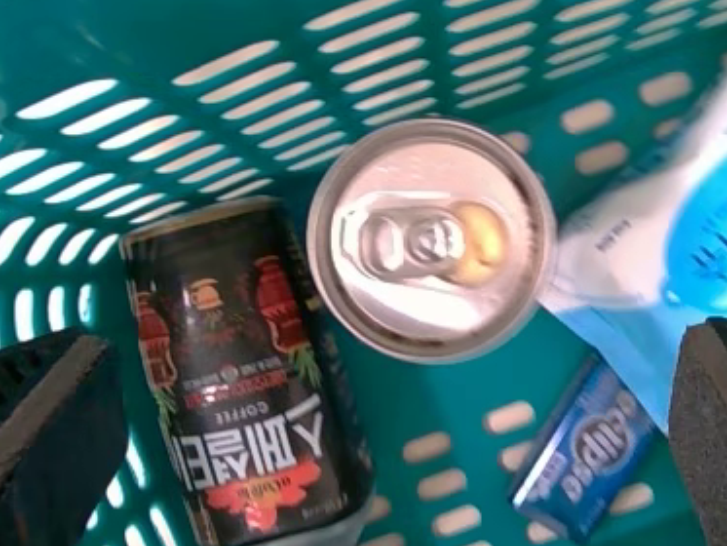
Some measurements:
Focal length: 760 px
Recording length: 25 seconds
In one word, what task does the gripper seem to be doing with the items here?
Picking
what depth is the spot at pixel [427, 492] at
33.2 centimeters
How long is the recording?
25 seconds
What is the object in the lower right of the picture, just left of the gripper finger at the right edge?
A small blue Eclipse pack
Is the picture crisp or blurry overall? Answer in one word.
Blurry
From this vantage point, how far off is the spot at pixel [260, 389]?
26.4 centimeters
